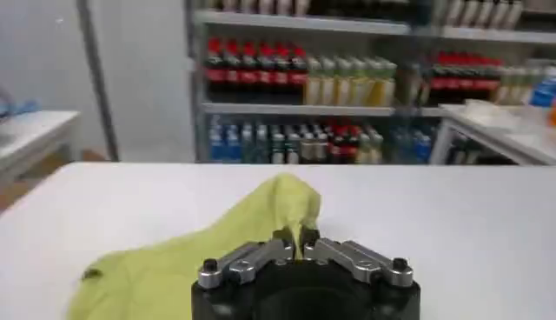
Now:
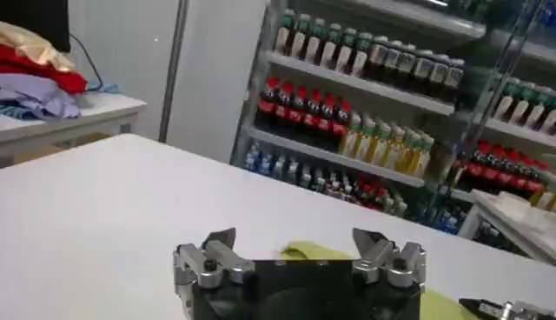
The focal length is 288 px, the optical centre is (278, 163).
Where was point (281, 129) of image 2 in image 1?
[237, 94]
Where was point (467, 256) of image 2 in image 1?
[467, 185]
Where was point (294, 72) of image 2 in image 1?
[235, 28]
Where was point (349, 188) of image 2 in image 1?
[323, 136]
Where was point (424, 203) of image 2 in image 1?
[396, 128]
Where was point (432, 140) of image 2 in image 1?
[393, 65]
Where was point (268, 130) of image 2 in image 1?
[224, 99]
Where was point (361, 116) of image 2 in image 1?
[318, 59]
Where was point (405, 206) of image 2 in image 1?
[380, 138]
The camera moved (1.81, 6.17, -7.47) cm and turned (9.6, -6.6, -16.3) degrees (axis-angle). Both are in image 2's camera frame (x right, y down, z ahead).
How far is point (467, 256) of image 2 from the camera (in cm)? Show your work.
Same point in image 1: (467, 185)
Lens distortion: small
Corrected for the turn = (467, 185) rotated by (-9.6, 6.6, 16.3) degrees = (505, 304)
Disparity in y = 304 - 256 = 48 px
Pixels from centre = 304 - 163 = 141 px
Depth = (focal length * move down - pixels from centre * move ahead) / disparity = (288 * 6.17 - 141 * (-7.47)) / 48 = (1776.96 - (-1053.27)) / 48 = 2830.23 / 48 = 59.0 cm
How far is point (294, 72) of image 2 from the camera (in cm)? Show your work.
Same point in image 1: (235, 28)
Lens distortion: small
Corrected for the turn = (235, 28) rotated by (-9.6, 6.6, 16.3) degrees = (300, 81)
Disparity in y = 81 - 72 = 9 px, too small to triangulate
Depth by eye ≈ 162.0 cm
